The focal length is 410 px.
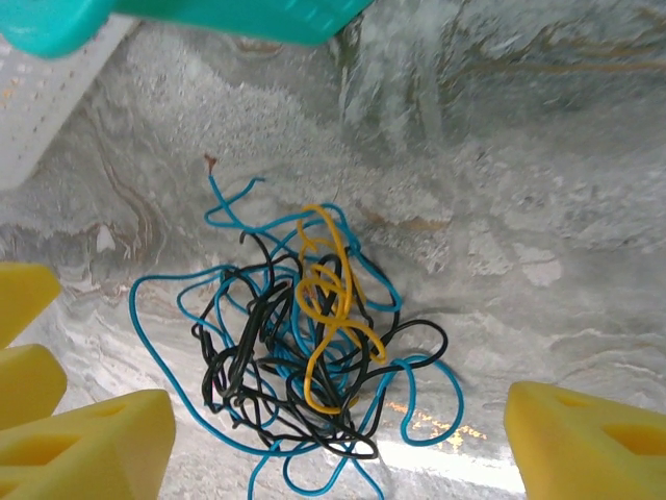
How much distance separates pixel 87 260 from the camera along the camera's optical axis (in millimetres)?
277

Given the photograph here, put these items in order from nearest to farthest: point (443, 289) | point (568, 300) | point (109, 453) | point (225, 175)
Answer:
point (109, 453), point (568, 300), point (443, 289), point (225, 175)

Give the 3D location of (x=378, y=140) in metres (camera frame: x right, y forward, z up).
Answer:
(0.018, 0.163, 0.044)

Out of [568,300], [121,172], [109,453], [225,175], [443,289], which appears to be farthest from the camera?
[121,172]

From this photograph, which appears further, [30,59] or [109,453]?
[30,59]

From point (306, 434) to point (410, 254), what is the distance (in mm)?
89

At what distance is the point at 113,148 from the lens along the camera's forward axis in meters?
0.259

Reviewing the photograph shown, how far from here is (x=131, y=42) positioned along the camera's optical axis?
247mm

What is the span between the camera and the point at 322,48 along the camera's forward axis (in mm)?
176

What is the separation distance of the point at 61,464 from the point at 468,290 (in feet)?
0.408

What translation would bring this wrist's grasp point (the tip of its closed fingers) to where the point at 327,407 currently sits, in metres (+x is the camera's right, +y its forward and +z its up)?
(-0.004, 0.048, -0.019)

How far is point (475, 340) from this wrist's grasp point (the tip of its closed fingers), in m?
0.071

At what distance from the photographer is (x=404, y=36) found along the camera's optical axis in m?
0.156

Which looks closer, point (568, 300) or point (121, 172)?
point (568, 300)

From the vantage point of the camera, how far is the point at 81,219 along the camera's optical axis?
28.1cm

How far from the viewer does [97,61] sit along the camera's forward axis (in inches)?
9.70

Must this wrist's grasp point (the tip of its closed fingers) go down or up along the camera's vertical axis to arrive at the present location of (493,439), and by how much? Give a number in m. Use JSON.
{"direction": "down", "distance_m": 0.031}

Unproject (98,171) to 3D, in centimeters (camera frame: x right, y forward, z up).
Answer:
(-15.7, 26.9, 5.3)

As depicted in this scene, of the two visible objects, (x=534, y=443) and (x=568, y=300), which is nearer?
(x=534, y=443)

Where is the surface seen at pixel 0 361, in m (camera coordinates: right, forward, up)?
(-0.079, 0.095, -0.026)

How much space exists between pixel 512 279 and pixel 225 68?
0.170 meters

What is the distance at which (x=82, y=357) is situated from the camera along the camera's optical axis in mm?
283

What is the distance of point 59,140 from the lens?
295 millimetres

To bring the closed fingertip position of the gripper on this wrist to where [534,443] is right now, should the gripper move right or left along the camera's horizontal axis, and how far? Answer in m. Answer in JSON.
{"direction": "right", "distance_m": 0.040}

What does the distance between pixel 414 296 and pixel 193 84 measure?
0.164m

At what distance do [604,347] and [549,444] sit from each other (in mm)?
64

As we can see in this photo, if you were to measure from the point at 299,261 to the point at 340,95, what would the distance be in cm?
7.3
